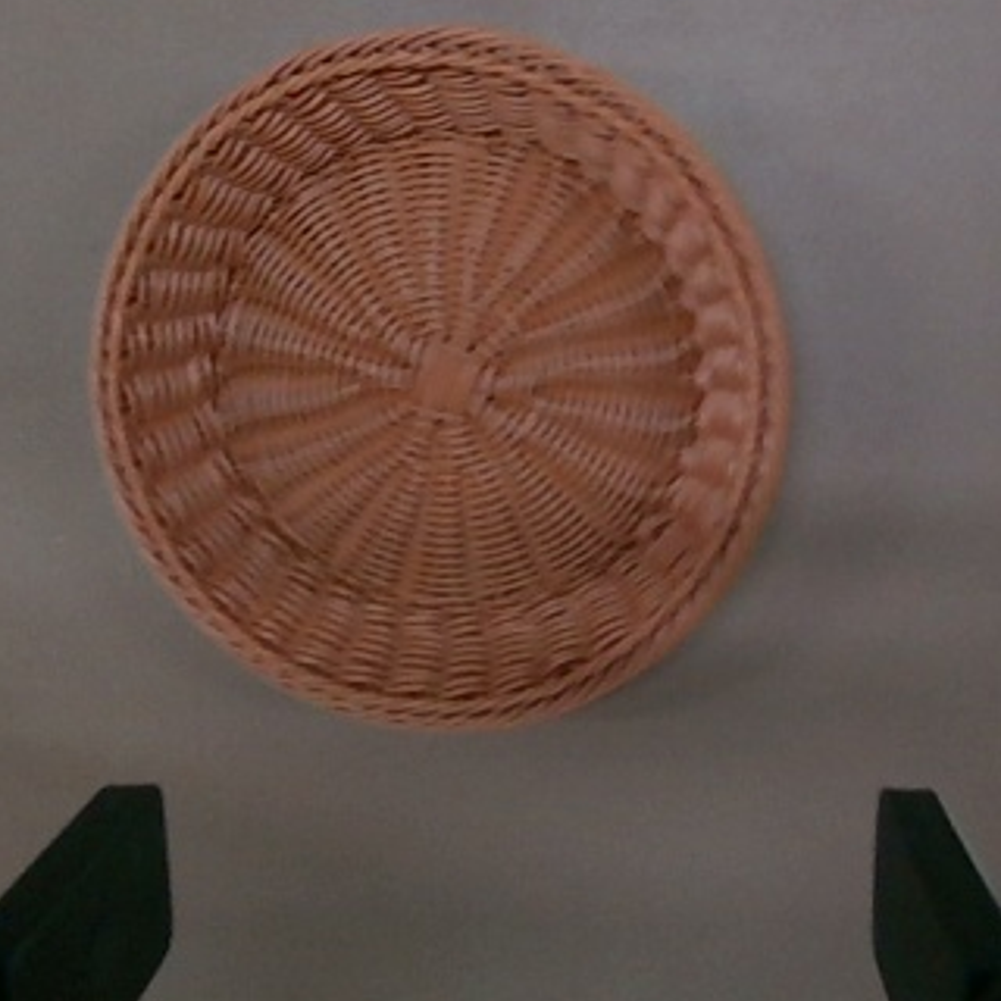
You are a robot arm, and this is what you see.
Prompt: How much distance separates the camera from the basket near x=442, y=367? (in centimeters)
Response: The depth is 54.2 centimeters.

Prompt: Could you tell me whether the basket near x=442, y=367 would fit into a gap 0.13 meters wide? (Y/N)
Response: N.

